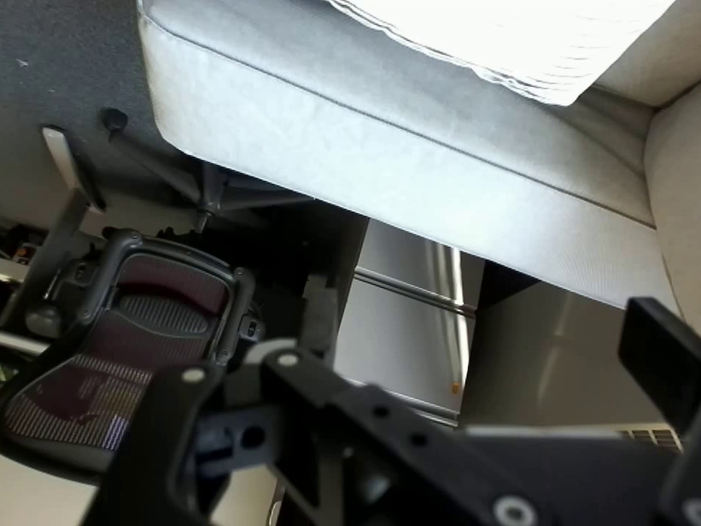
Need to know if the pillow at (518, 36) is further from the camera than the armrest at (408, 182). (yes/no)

no

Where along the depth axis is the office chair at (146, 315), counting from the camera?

about 144.4 centimeters

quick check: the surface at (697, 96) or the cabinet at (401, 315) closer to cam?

the surface at (697, 96)

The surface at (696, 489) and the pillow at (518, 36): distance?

about 38.9 centimeters

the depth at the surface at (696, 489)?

about 7.1 centimeters

